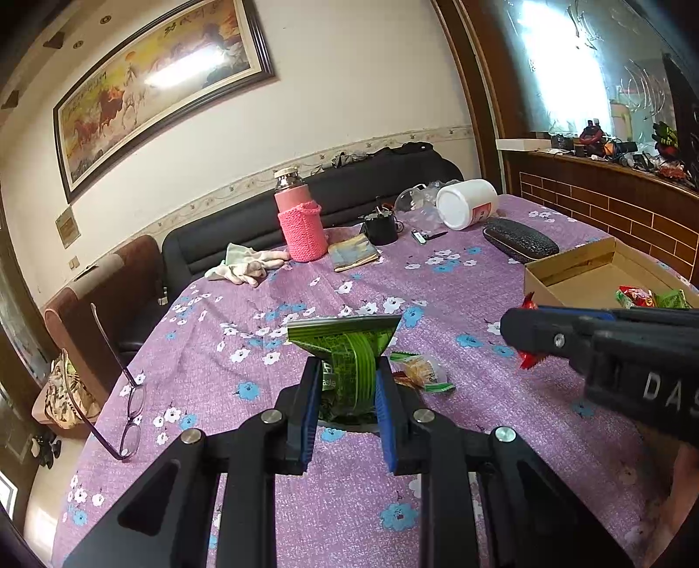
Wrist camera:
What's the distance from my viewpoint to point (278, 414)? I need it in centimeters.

7.9 centimeters.

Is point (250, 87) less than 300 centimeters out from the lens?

Yes.

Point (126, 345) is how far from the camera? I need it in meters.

0.984 meters.

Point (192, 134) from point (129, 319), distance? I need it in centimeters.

117.1 centimeters.

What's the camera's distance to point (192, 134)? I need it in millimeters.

1263 millimeters.

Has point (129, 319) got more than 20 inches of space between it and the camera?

Yes.

